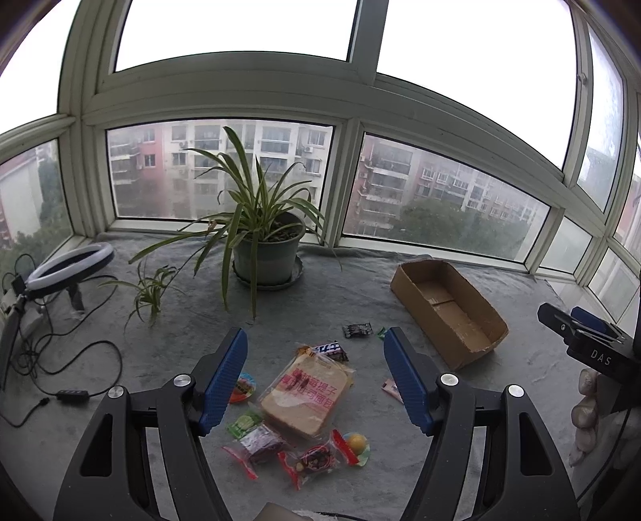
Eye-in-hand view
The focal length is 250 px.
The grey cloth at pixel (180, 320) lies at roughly 14.9 in from the camera.
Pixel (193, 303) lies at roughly 16.4 in from the camera.
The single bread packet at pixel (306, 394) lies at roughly 11.0 in from the camera.
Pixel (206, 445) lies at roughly 8.9 in from the camera.
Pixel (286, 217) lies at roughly 20.2 in from the camera.
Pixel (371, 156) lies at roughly 21.5 in from the camera.
